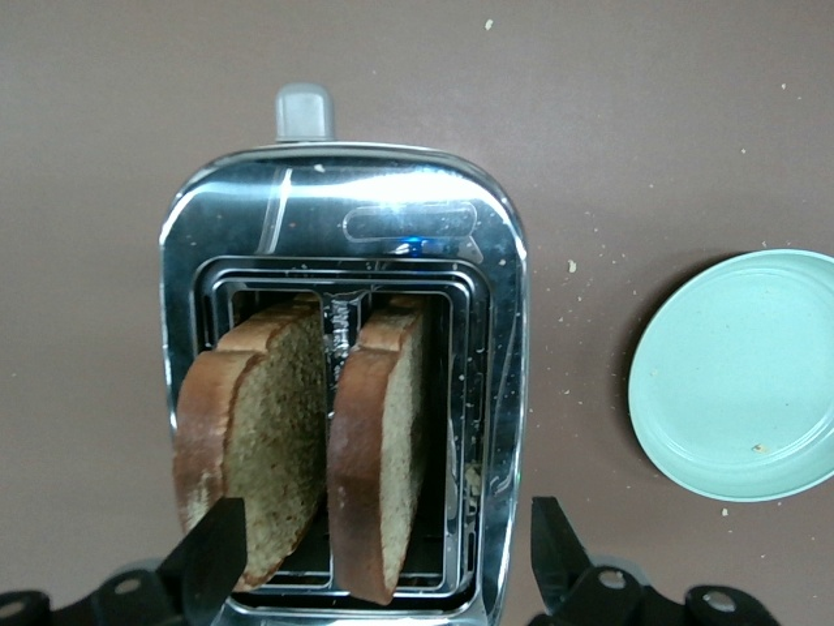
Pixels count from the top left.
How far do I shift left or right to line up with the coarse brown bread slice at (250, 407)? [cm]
Left 5.1 centimeters.

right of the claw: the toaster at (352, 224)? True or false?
False.

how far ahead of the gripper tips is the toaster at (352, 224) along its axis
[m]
Approximately 0.034 meters.

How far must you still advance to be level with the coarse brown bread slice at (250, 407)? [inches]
Approximately 0.8 inches.

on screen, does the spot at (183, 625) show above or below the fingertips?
Below.

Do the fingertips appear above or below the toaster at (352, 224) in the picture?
Below.

